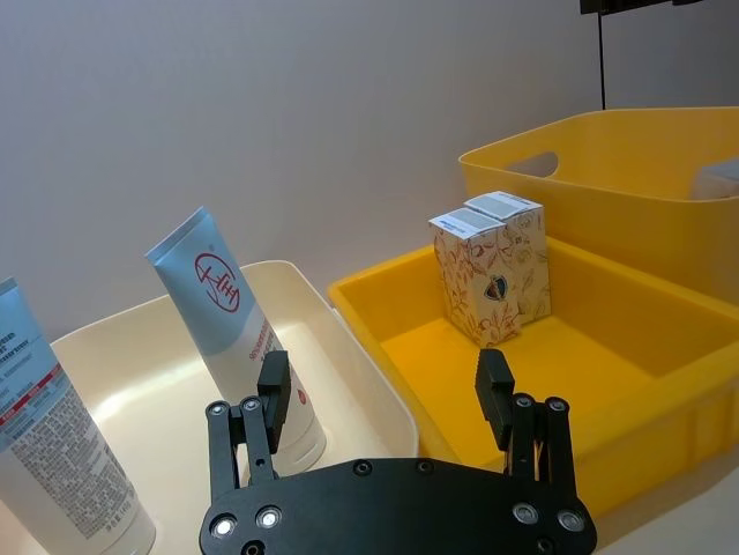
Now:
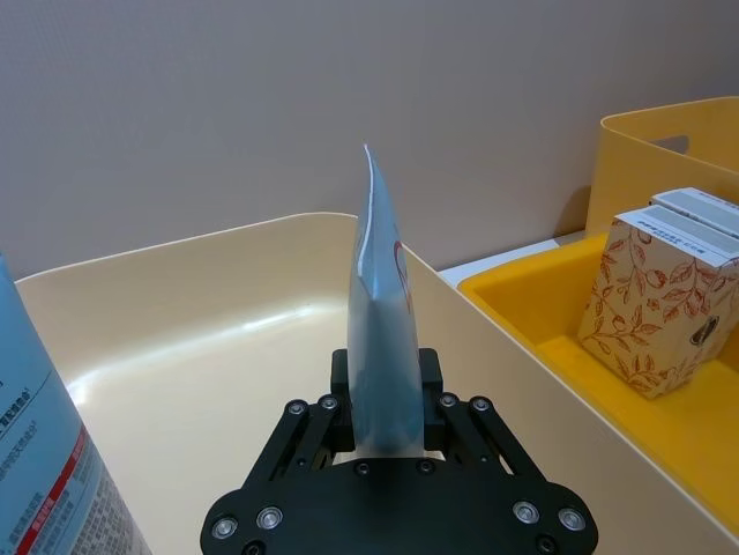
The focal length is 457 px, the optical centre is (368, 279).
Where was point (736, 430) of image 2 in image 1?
[542, 358]
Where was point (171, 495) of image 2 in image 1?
[155, 448]
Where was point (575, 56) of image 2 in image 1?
[429, 116]
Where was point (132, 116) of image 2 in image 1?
[122, 219]
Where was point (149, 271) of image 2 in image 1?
[147, 315]
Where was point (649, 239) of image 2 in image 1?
[442, 231]
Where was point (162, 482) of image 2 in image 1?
[151, 443]
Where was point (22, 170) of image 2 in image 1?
[65, 262]
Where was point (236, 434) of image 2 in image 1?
[201, 411]
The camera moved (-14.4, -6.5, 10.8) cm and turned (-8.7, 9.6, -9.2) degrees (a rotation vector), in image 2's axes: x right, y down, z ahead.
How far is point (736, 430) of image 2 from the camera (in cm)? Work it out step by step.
Same point in image 1: (542, 358)
Lens distortion: small
Without the rotation = (542, 358) rotated by (8.7, -9.6, 9.2) degrees = (448, 305)
Disparity in x = 448 - 736 = -288 px
Pixels from centre = 448 - 368 = 80 px
Depth = (focal length * move right - pixels from centre * move ahead) / disparity = (457 * (-14.4) - 80 * 10.8) / (-288) = (-6580.8 - 864) / (-288) = -7444.8 / (-288) = 25.9 cm
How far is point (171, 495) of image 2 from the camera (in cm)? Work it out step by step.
Same point in image 1: (155, 448)
Lens distortion: small
Without the rotation = (155, 448) rotated by (8.7, -9.6, 9.2) degrees = (43, 342)
Disparity in y = 342 - 495 = -153 px
Pixels from centre = 342 - 279 = 63 px
Depth = (focal length * move down - pixels from centre * move ahead) / disparity = (457 * (-6.5) - 63 * 10.8) / (-153) = (-2970.5 - 680.4) / (-153) = -3650.9 / (-153) = 23.9 cm
